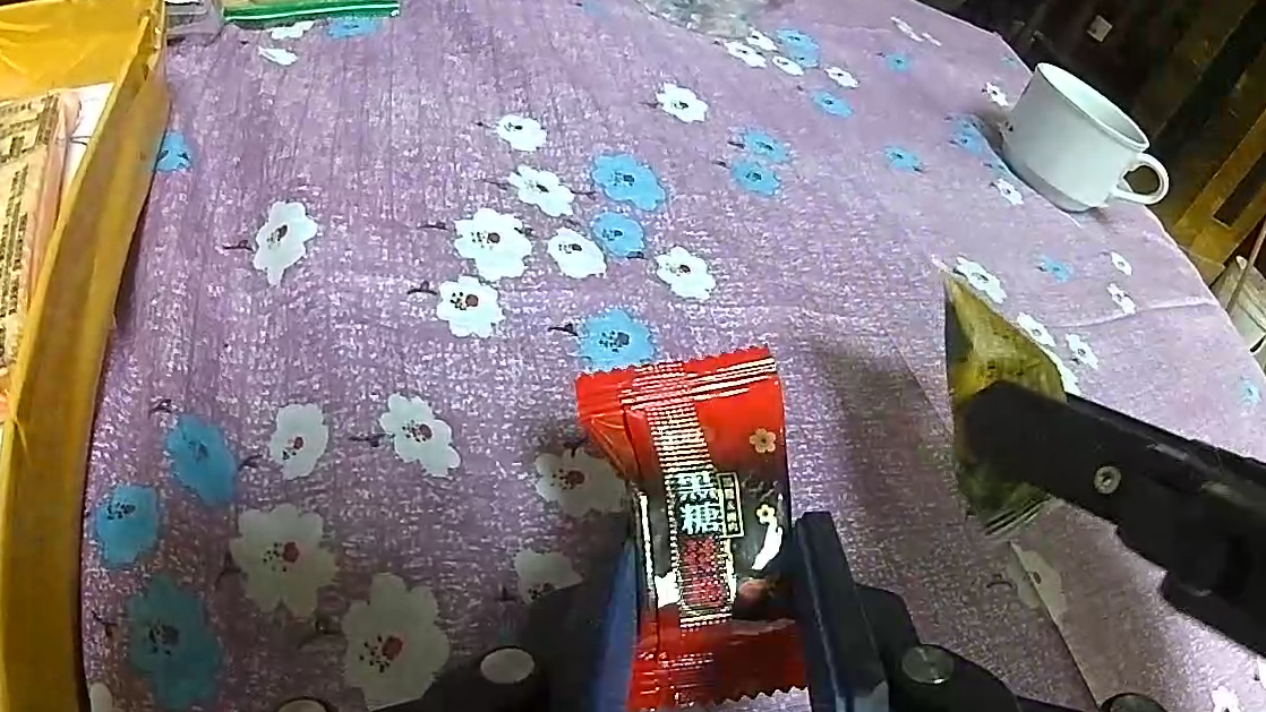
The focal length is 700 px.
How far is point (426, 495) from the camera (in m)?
0.14
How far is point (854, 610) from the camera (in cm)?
9.1
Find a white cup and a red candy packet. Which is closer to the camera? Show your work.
White cup: pixel (1074, 144), depth ≈ 35.2 cm
Red candy packet: pixel (695, 435), depth ≈ 11.8 cm
Depths: 11.8 < 35.2
Closer to the camera: red candy packet
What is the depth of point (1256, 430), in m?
0.30
